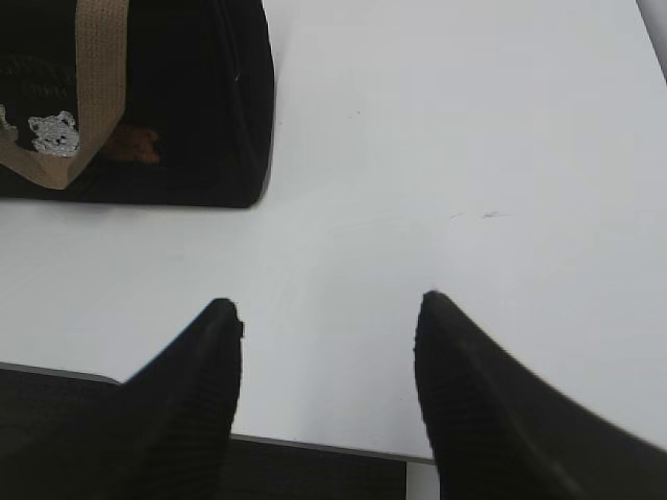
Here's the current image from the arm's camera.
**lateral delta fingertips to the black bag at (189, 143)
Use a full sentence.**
With respect to the gripper tips, the lateral displacement of the black bag at (189, 143) is 88 mm to the left.

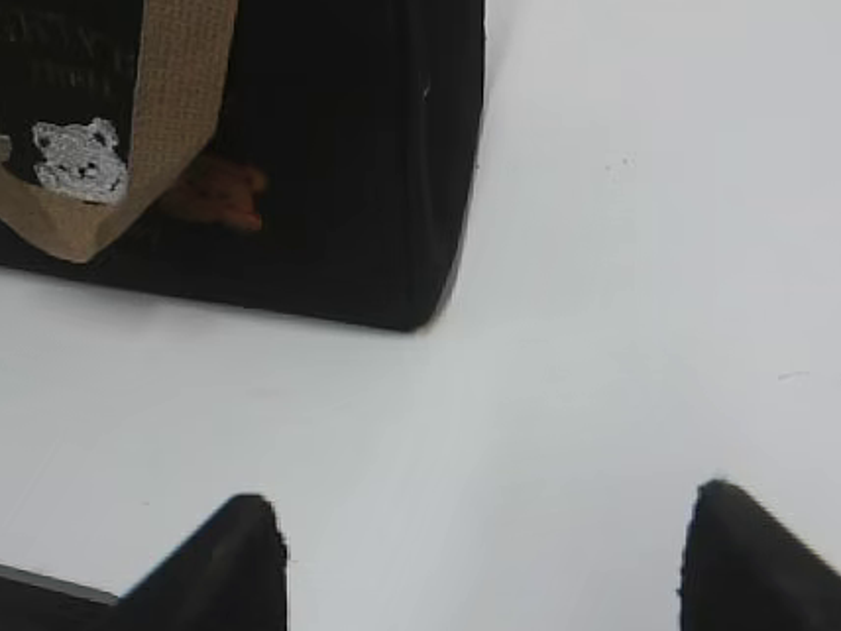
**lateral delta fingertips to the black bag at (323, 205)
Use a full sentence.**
With respect to the gripper tips, the lateral displacement of the black bag at (323, 205) is 55 mm to the left.

